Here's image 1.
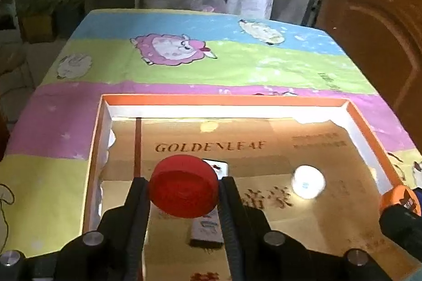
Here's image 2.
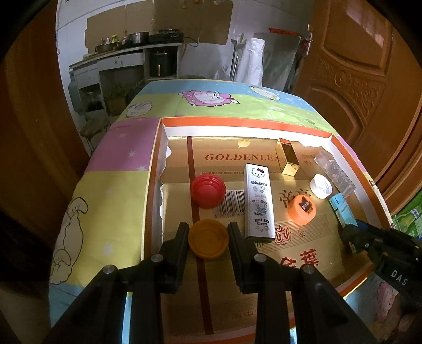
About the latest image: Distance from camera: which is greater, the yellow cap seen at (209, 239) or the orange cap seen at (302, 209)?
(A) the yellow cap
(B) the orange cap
B
